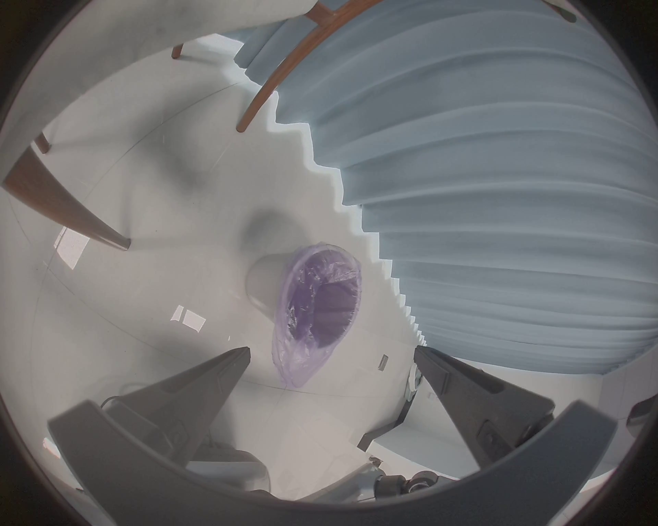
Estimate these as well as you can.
I'd like the distance from the camera to the surface at [366, 360]. I need it in centimeters. 97.8
The surface at [272, 146] closer than 20 cm to the lens? no
Estimate the real-world distance between the surface at [272, 146] and the surface at [229, 199]. I need it in centimeters. 23.5
What is the depth value of the surface at [220, 210], in centimeters? 40.1
Depth estimate for the surface at [355, 292], please. I need it in centimeters. 44.4
